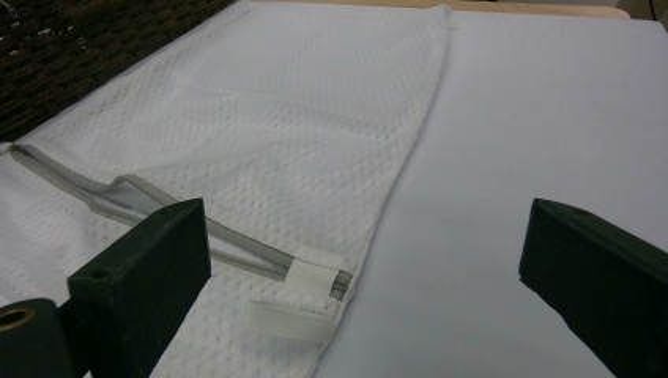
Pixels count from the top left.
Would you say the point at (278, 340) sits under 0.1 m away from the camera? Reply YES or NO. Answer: NO
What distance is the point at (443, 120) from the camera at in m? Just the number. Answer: 0.242
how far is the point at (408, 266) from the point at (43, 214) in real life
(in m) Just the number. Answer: 0.225
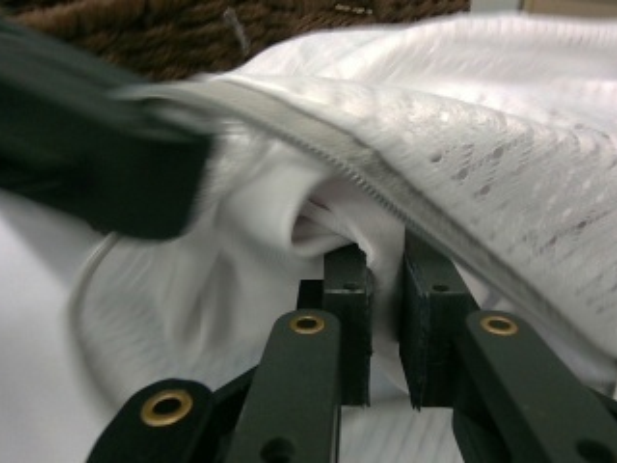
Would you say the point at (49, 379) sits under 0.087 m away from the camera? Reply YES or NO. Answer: NO
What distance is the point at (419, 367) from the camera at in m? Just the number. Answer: 0.074
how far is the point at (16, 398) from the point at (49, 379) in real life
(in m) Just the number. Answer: 0.013
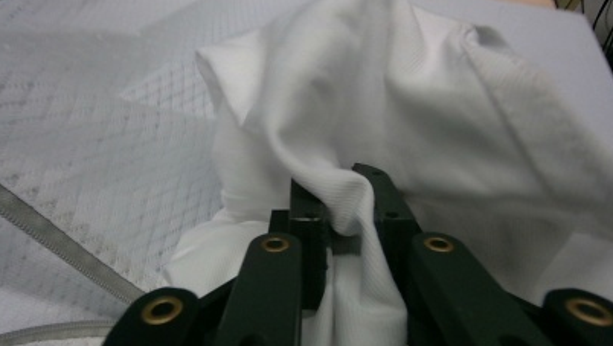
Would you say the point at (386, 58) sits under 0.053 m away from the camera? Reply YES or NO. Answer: NO
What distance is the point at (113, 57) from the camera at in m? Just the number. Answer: 0.245
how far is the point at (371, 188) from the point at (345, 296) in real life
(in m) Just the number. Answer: 0.028
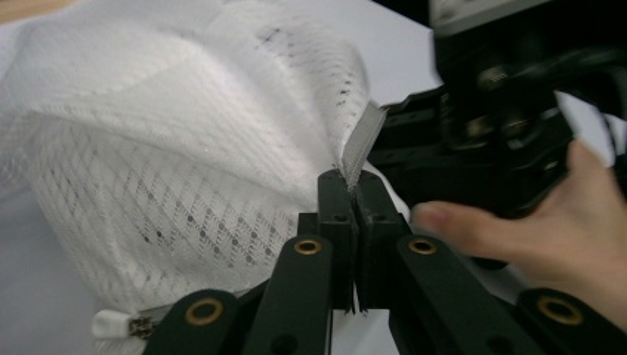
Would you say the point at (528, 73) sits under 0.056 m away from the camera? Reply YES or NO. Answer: NO
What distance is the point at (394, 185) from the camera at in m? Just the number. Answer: 0.146
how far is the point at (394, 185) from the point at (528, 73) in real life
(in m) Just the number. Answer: 0.066
